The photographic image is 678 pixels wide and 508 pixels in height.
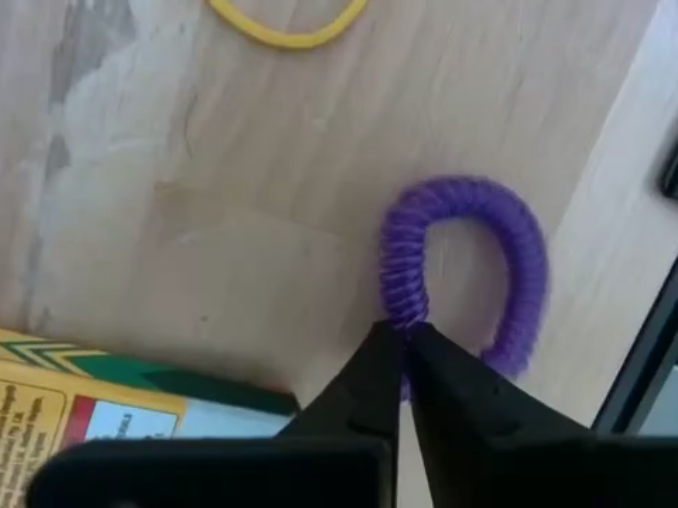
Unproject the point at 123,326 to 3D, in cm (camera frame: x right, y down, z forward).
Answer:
(-4.4, 1.5, 9.5)

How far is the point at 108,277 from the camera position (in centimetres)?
9.1

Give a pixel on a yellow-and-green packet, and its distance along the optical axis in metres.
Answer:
(34, 411), 0.084 metres

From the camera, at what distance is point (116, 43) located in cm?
8.0

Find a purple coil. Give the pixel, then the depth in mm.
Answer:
(464, 268), 109 mm

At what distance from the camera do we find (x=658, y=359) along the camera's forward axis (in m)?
0.132

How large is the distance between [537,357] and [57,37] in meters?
0.128

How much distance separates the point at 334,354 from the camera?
108 mm

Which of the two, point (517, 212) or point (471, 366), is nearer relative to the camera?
point (471, 366)

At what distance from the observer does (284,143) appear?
91 mm

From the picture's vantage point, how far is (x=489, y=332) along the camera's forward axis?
0.115 metres

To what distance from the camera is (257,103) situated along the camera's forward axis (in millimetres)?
88

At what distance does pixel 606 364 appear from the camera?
12.8 cm

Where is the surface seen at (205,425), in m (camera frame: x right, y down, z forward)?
(-0.026, 0.034, 0.090)

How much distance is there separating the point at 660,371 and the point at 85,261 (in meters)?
0.157

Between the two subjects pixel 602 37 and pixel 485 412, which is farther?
pixel 602 37

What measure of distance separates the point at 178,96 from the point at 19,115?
26 mm

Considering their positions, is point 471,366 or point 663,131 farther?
point 663,131

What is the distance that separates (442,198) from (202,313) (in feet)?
0.185
